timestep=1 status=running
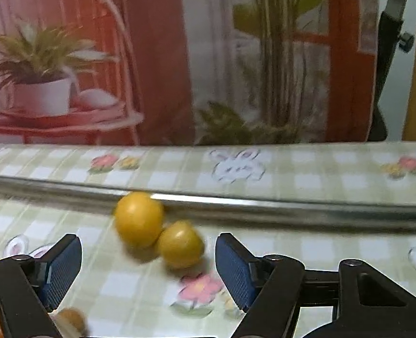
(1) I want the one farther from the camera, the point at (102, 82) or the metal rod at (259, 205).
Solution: point at (102, 82)
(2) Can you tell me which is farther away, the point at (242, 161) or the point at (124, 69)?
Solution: point at (124, 69)
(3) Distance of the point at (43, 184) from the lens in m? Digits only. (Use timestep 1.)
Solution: 0.448
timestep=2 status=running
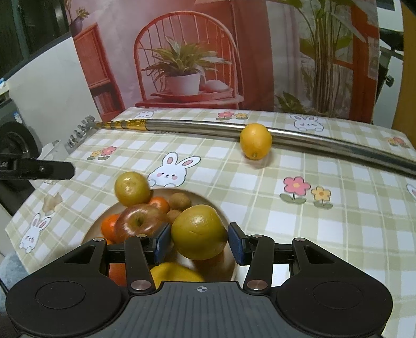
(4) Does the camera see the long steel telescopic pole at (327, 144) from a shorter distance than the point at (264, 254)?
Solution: no
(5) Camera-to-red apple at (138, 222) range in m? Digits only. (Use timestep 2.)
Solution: 0.162
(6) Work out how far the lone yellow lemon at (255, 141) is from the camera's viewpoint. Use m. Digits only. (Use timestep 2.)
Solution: 0.305
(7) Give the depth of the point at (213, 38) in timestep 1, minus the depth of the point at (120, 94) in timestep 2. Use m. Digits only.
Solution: -0.145
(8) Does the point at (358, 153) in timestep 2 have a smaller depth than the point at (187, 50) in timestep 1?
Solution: yes
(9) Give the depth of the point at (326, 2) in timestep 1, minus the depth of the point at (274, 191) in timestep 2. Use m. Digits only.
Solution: 0.333
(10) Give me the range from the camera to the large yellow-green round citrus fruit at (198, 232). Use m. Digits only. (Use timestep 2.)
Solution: 0.119
